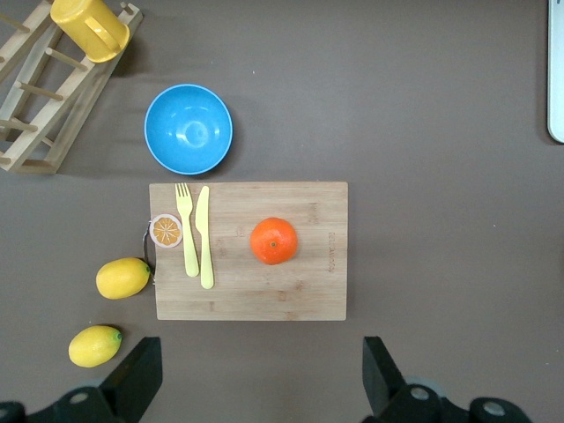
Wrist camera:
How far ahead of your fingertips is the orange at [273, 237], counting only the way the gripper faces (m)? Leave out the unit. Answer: 0.349
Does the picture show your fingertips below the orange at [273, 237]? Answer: yes
